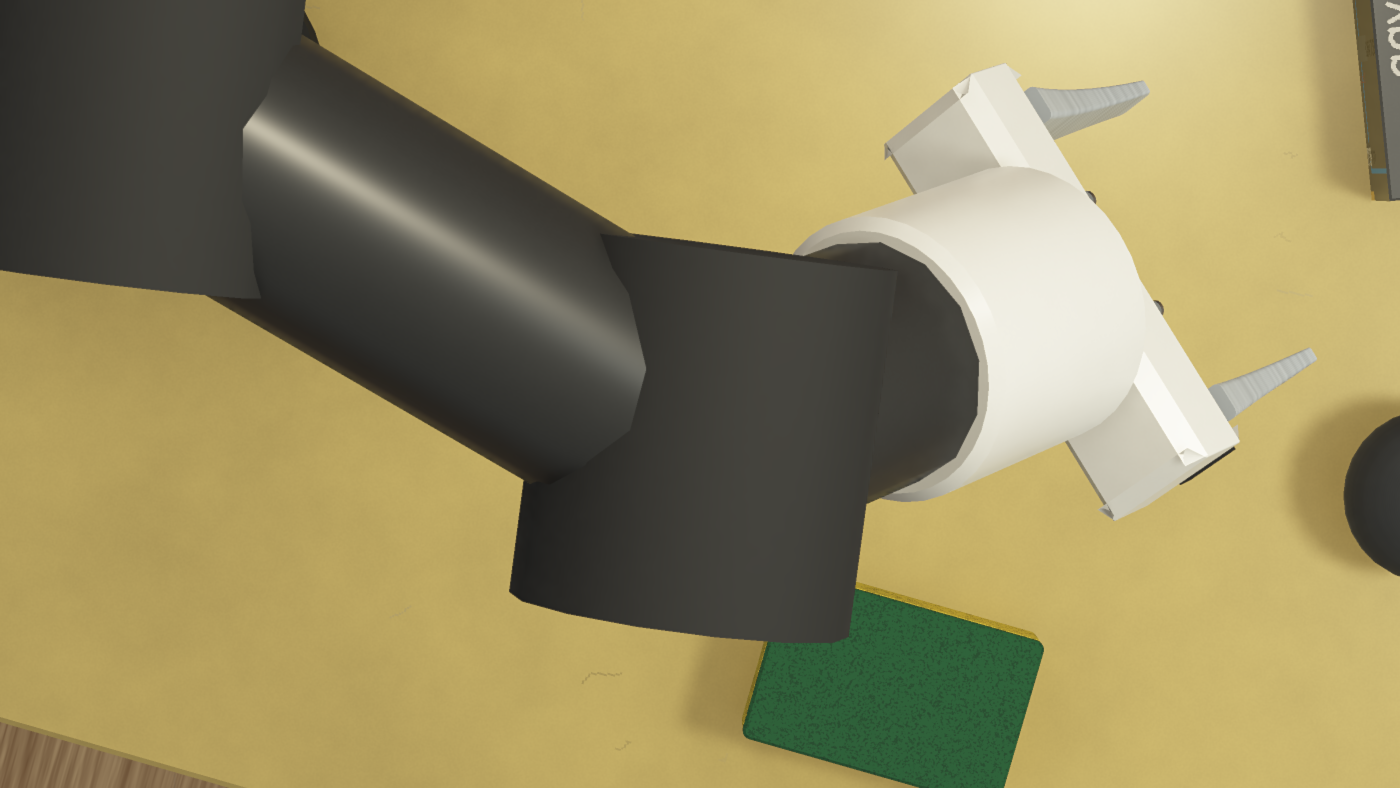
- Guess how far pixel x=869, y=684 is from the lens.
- ~1.4 m.
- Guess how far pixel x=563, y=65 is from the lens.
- ~1.4 m.
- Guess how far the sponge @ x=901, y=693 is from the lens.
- ~1.4 m.
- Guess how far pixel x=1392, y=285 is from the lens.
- ~1.4 m.
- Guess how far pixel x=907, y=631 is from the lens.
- ~1.4 m.
